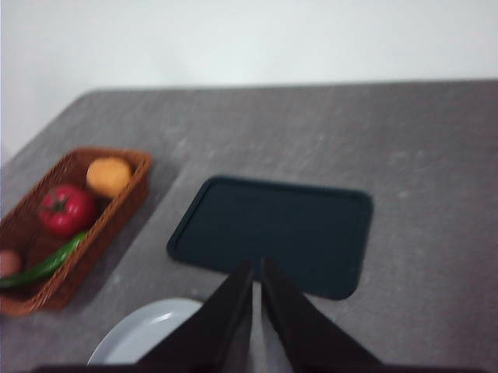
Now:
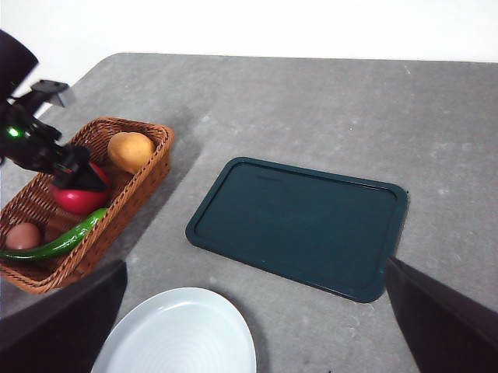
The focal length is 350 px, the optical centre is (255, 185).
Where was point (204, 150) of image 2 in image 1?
[181, 172]
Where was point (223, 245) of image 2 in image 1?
[204, 259]
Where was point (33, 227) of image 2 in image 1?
[15, 254]
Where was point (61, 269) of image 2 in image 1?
[43, 291]
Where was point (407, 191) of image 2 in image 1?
[371, 196]
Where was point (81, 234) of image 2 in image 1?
[62, 257]
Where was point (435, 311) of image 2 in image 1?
on the gripper
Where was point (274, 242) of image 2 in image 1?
[252, 251]
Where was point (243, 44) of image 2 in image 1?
[215, 75]
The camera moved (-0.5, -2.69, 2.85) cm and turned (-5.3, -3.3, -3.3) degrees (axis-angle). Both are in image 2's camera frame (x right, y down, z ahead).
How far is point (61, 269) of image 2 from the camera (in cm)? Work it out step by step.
Same point in image 1: (43, 291)
Lens distortion: small
With the camera's turn undone = (43, 291) rotated by (5.3, 3.3, 3.3) degrees = (69, 243)
Shift in y = 243 - 269 = -26 px
Pixels from centre = 243 - 185 = 58 px
Depth = (focal length * move down - pixels from centre * move ahead) / shift = (350 * (-2.69) - 58 * 2.85) / (-26) = (-941.5 - 165.3) / (-26) = -1106.8 / (-26) = 42.6 cm
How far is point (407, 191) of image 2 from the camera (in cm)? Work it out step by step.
Same point in image 1: (371, 196)
Lens distortion: small
With the camera's turn undone = (371, 196) rotated by (5.3, 3.3, 3.3) degrees = (394, 171)
Shift in y = 171 - 191 = -20 px
Pixels from centre = 171 - 185 = -14 px
Depth = (focal length * move down - pixels from centre * move ahead) / shift = (350 * (-2.69) - (-14) * 2.85) / (-20) = (-941.5 - (-39.9)) / (-20) = -901.6 / (-20) = 45.1 cm
